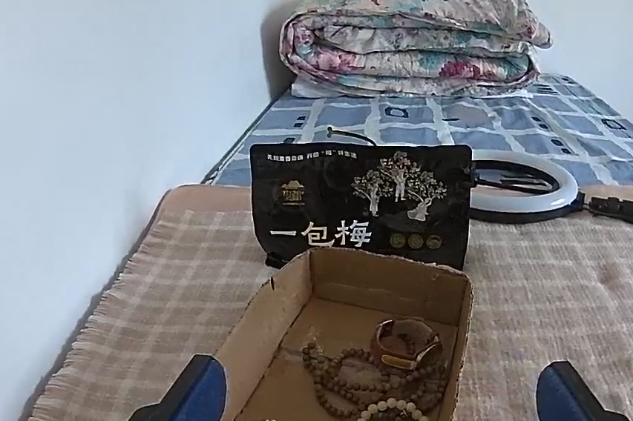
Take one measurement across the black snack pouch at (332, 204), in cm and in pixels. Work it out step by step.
Real size: about 23.5 cm
Endpoints: (251, 203), (469, 206)
Size in pixels = sqrt((469 - 251)^2 + (206 - 203)^2) = 218 px
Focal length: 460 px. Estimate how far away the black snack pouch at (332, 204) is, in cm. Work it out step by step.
Distance from the camera = focal length * real size / size in pixels = 460 * 23.5 / 218 = 49.6 cm
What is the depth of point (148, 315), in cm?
44.5
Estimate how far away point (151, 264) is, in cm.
52.1
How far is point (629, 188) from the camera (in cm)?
69.6
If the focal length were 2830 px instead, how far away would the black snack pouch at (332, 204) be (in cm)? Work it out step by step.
Distance from the camera = focal length * real size / size in pixels = 2830 * 23.5 / 218 = 305.1 cm
